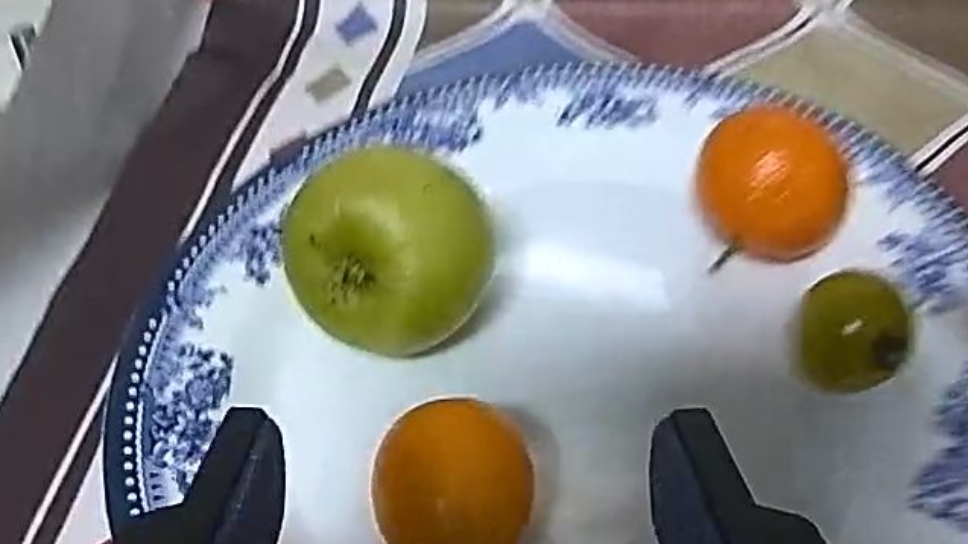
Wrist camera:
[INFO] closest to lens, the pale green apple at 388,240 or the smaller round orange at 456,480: The smaller round orange
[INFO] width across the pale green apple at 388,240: 5 cm
